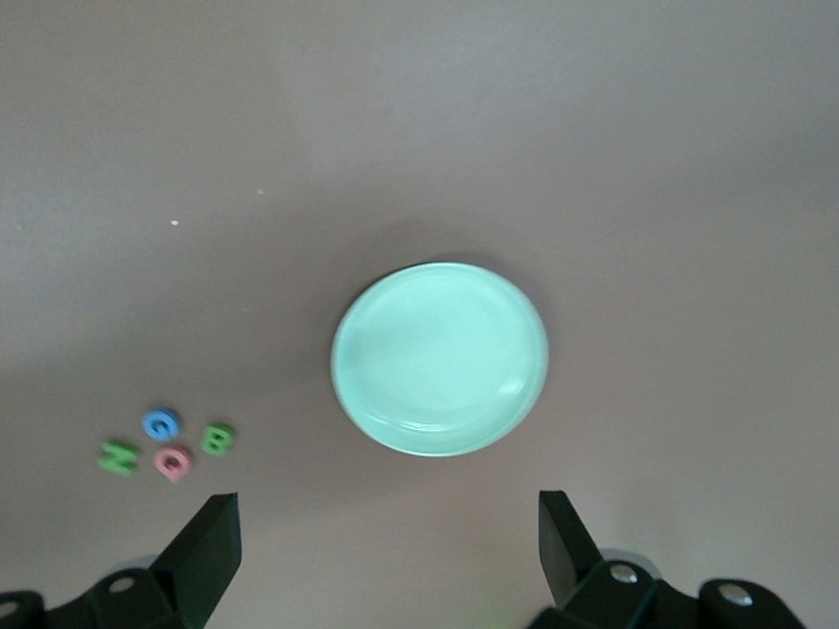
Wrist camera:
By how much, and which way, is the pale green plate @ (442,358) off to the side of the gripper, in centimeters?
3 cm right
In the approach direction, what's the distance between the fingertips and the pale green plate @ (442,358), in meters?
approximately 0.33 m
